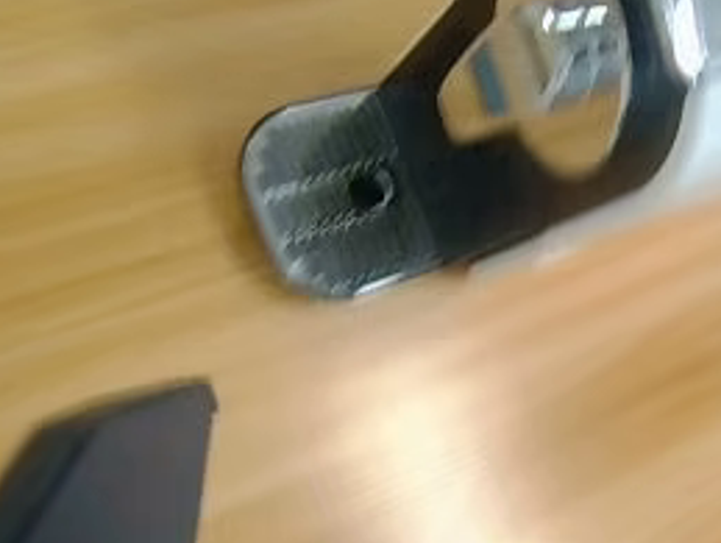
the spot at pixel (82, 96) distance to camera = 0.383 meters
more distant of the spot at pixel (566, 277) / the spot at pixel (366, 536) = the spot at pixel (566, 277)
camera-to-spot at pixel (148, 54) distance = 0.395 meters
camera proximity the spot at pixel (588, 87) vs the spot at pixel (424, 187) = the spot at pixel (588, 87)
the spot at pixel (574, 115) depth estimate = 0.257 meters
